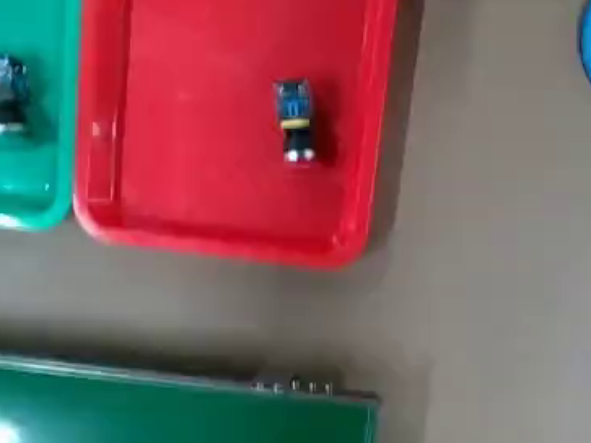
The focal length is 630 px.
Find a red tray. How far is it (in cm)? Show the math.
Location: (215, 4)
Endpoints: (80, 69), (384, 88)
Size in the image = √((384 - 80)² + (88 - 69)²) = 305 px
True size ≈ 26.1 cm
Distance from the camera = focal length × true size / size in the image = 630 × 26.1 / 305 = 53.9 cm
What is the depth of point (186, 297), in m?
0.599
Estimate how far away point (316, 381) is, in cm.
61.0
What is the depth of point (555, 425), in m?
0.612
